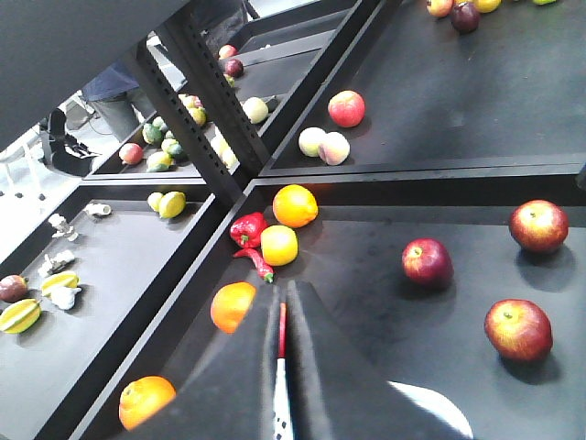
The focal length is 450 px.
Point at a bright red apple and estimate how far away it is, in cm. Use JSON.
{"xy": [346, 107], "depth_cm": 118.6}
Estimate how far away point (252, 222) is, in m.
1.01
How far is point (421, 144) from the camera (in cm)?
104.2
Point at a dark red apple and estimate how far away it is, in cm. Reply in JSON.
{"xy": [428, 266], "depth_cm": 69.5}
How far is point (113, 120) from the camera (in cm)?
237.7
